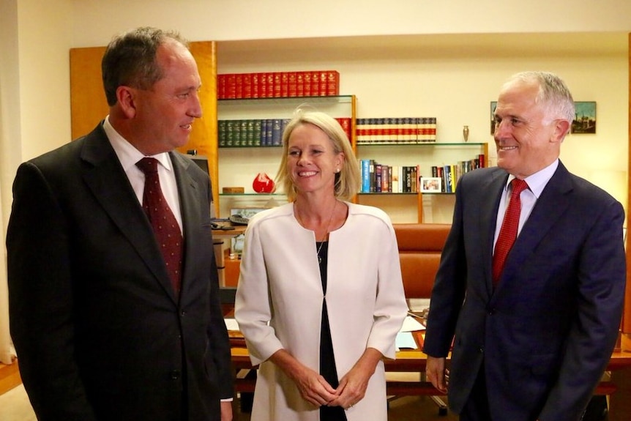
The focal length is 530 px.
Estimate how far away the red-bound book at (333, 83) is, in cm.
519.1
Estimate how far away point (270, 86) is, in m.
5.22
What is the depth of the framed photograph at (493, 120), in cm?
534.0
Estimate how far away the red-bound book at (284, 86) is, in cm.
521.1
